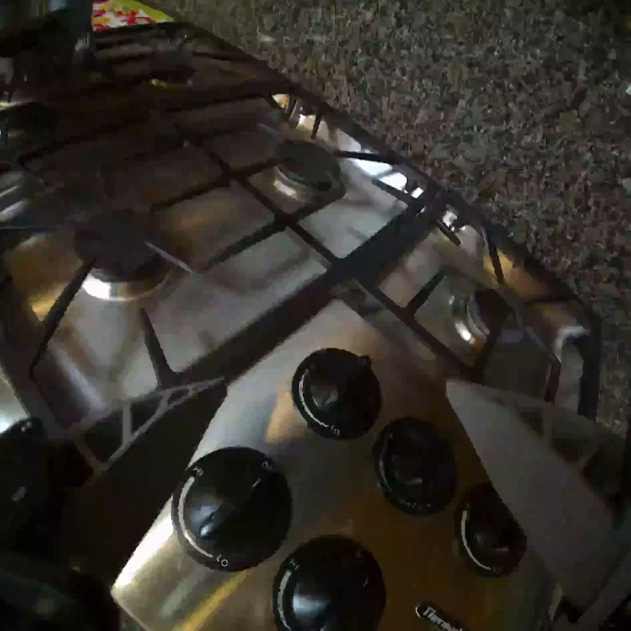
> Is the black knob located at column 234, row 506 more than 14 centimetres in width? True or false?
False.
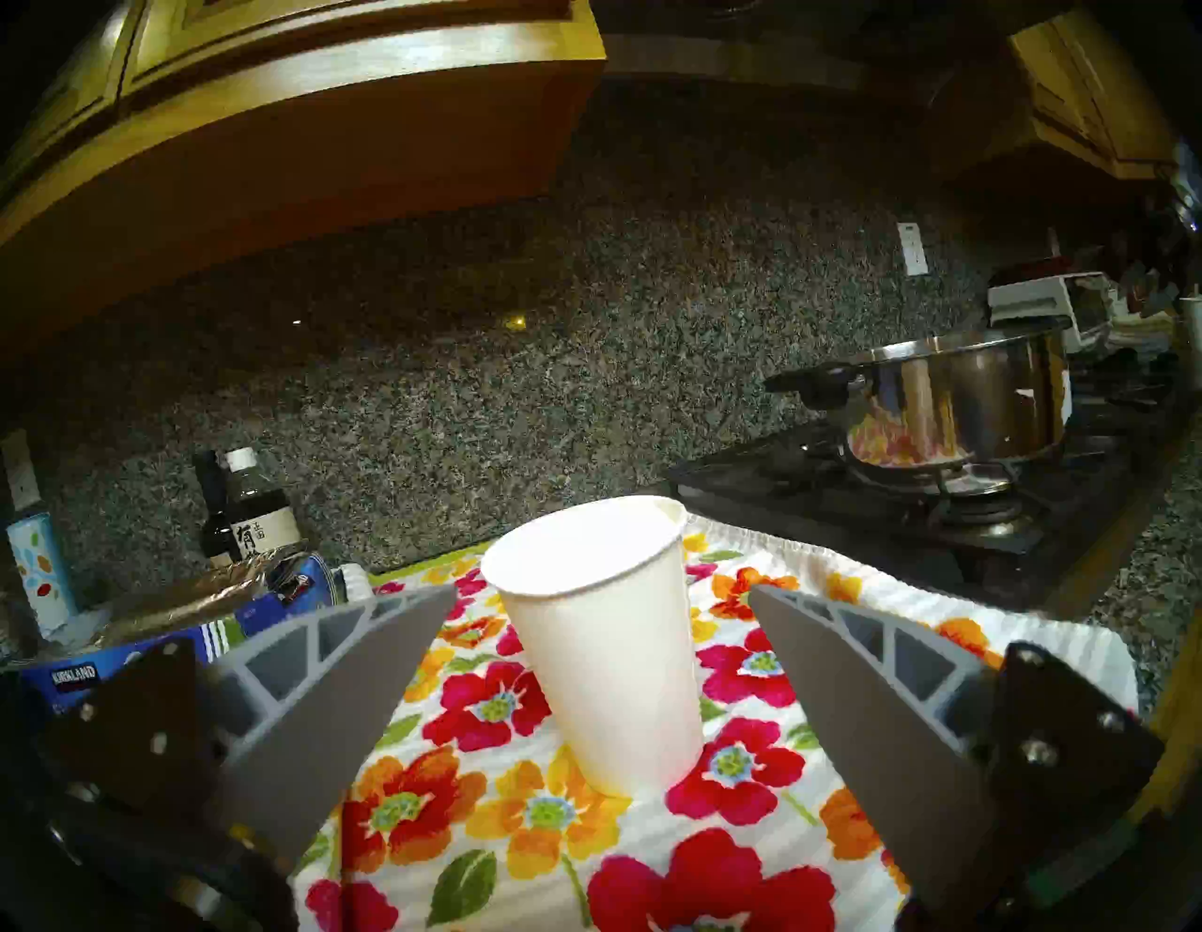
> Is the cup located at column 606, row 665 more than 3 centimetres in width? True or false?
True.
